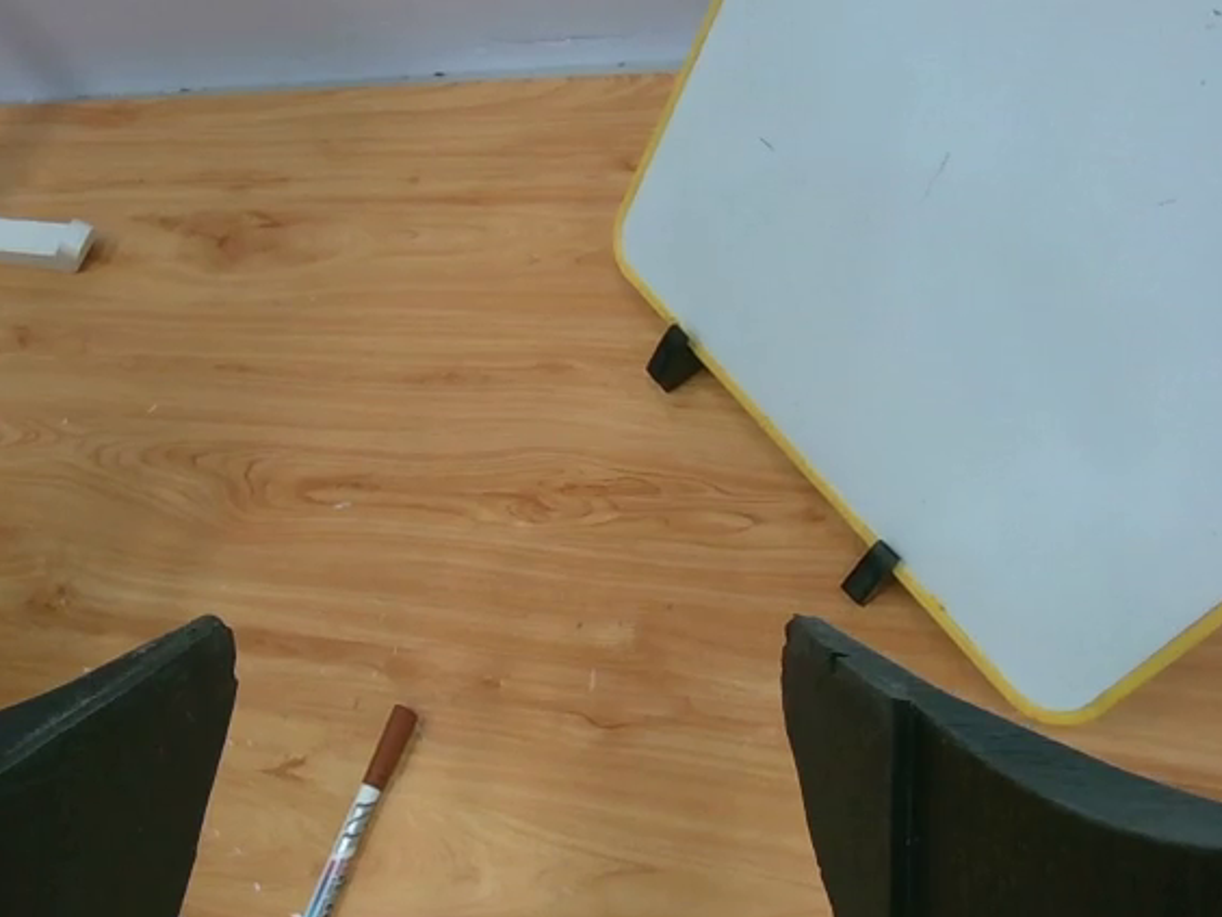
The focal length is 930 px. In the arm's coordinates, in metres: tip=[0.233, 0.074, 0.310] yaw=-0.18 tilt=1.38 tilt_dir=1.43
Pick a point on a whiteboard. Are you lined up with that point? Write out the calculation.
Whiteboard: pixel (1047, 239)
Spot straight below the gripper: (669, 888)
Error right in the image ~ 0.167 m
Error up in the image ~ 0.204 m
Image right, in the arm's axes = (cos(yaw), sin(yaw)) = (cos(-0.18), sin(-0.18)) = (0.984, -0.179)
Image up, in the arm's axes = (-sin(yaw), cos(yaw)) = (0.179, 0.984)
Move = error right * image right + error up * image up = 0.167 * (0.984, -0.179) + 0.204 * (0.179, 0.984) = (0.201, 0.171) m
Target = tip + move = (0.233, 0.074) + (0.201, 0.171) = (0.434, 0.245) m
Distance to move = sqrt(0.201**2 + 0.171**2) = 0.264 m
Lined up (within 0.02 m)? 0.264 >= 0.02, so no
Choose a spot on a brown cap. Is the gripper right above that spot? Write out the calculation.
Brown cap: pixel (401, 720)
Spot straight below the gripper: (669, 888)
Error right in the image ~ -0.125 m
Error up in the image ~ 0.079 m
Image right, in the arm's axes = (cos(yaw), sin(yaw)) = (cos(-0.18), sin(-0.18)) = (0.984, -0.179)
Image up, in the arm's axes = (-sin(yaw), cos(yaw)) = (0.179, 0.984)
Move = error right * image right + error up * image up = -0.125 * (0.984, -0.179) + 0.079 * (0.179, 0.984) = (-0.109, 0.100) m
Target = tip + move = (0.233, 0.074) + (-0.109, 0.100) = (0.124, 0.174) m
Distance to move = sqrt((-0.109)**2 + 0.100**2) = 0.148 m
Lined up (within 0.02 m)? 0.148 >= 0.02, so no
